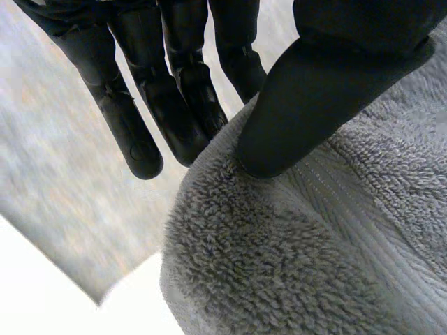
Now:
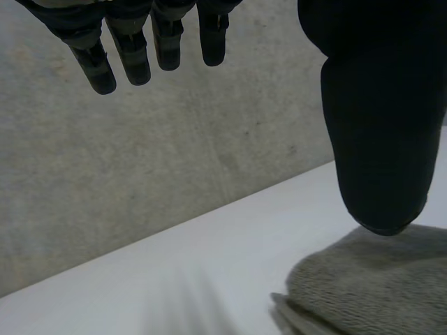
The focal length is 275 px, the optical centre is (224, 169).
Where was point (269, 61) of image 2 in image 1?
out of view
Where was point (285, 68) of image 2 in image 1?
out of view
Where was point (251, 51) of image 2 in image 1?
out of view
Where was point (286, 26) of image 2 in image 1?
out of view
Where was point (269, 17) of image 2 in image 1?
out of view
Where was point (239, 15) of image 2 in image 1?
out of view
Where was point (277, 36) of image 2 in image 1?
out of view
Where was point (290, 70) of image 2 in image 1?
out of view
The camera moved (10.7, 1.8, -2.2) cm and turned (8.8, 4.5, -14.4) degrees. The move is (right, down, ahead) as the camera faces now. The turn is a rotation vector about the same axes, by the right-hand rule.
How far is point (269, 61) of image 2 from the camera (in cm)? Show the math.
In image 1: out of view, so can't triangulate
Depth by eye ~ 68.8 cm
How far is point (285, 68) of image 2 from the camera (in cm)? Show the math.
In image 1: out of view, so can't triangulate
Depth by eye ~ 70.4 cm
